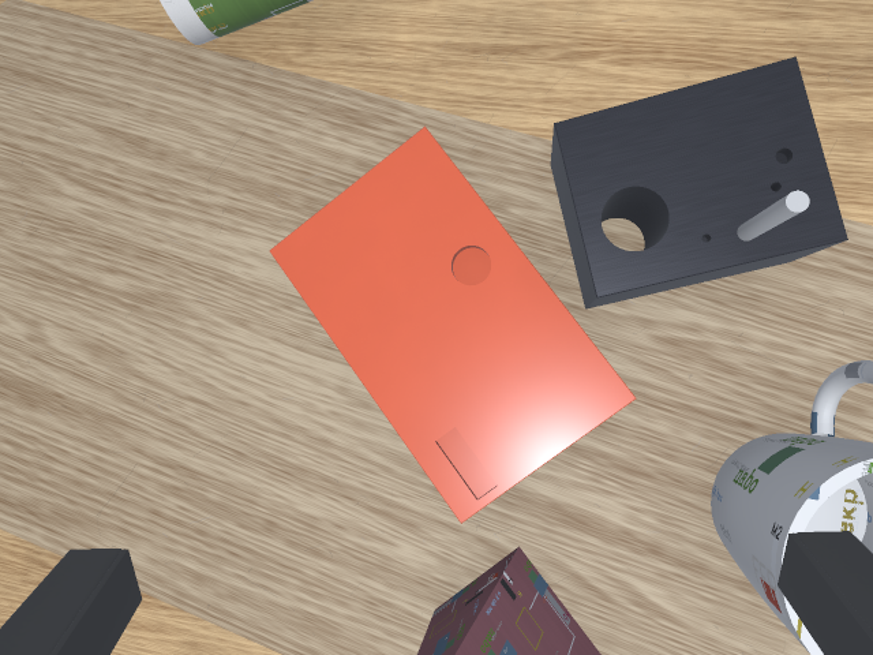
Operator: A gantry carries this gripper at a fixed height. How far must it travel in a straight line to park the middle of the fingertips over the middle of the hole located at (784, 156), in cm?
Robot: 17.8
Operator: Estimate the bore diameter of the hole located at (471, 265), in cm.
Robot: 2.3
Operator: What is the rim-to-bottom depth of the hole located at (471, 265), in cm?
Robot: 0.7
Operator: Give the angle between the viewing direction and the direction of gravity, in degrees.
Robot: 10
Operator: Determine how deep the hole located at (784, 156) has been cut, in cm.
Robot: 0.6
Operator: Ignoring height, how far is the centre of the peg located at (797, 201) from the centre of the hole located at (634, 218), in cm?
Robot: 4.9
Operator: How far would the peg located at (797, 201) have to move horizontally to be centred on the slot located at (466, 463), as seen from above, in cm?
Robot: 17.7
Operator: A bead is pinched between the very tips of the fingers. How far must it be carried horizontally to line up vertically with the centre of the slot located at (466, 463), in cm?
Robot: 3.4
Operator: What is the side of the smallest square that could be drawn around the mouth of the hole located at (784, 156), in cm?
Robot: 0.7
